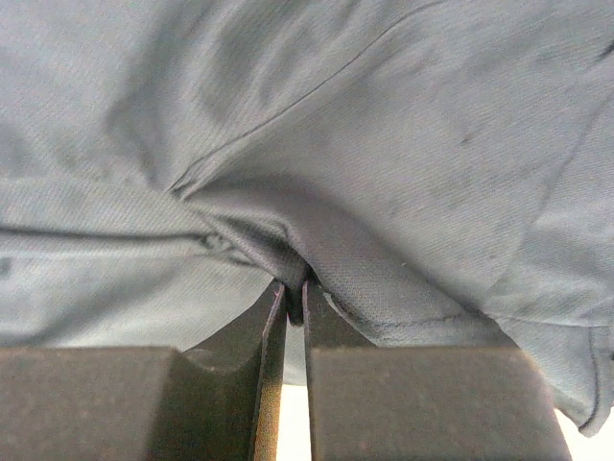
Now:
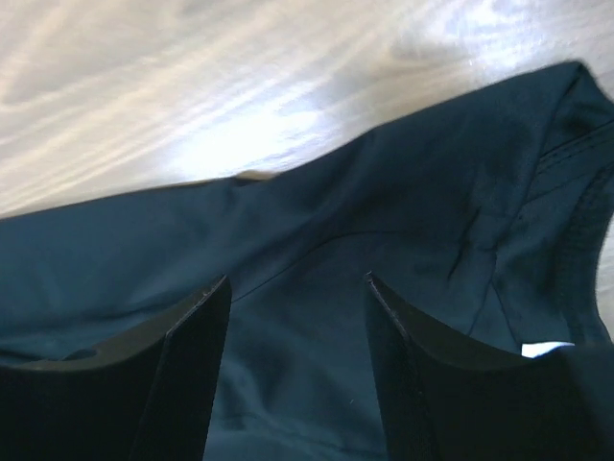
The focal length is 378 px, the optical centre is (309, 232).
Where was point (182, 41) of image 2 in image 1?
out of view
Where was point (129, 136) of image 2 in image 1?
out of view
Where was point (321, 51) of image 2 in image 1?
out of view
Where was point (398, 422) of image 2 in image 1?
on the gripper
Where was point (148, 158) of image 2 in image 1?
out of view
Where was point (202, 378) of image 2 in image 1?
on the gripper
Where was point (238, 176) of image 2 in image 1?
out of view
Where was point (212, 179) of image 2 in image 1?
out of view
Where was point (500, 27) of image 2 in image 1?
out of view
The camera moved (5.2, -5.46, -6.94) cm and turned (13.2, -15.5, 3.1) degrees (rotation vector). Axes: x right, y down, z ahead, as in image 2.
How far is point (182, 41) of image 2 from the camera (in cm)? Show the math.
In image 1: out of view, so can't triangulate
Depth ≈ 17.2 cm
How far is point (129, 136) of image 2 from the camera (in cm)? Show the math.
In image 1: out of view, so can't triangulate
Depth ≈ 19.8 cm
